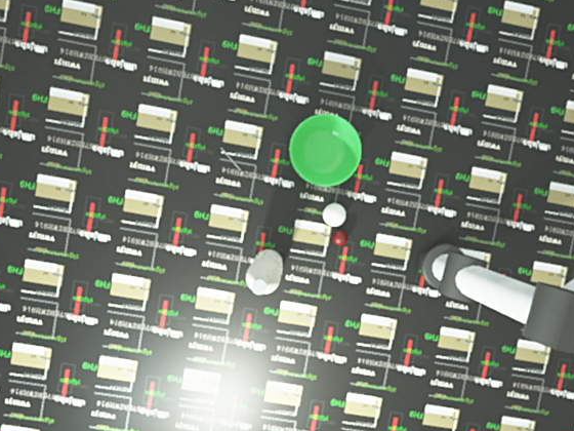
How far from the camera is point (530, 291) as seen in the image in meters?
0.888

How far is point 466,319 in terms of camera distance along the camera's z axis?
51.50 inches

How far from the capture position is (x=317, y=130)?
127.6cm

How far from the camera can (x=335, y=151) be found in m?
1.288

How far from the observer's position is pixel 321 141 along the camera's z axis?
4.223ft

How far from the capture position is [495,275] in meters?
1.003

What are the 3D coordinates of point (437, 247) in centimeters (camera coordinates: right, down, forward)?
(39.0, 8.3, 126.5)

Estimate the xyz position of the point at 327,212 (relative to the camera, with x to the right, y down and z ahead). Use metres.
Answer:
(0.104, -0.006, 1.252)

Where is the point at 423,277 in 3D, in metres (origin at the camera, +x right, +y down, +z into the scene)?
(0.363, 0.164, 1.295)

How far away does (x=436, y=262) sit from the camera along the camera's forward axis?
1.254 metres

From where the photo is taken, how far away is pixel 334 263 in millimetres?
1308

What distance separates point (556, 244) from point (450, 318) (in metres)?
0.349

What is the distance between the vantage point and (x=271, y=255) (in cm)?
122.3

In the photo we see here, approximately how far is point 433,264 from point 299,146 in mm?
458
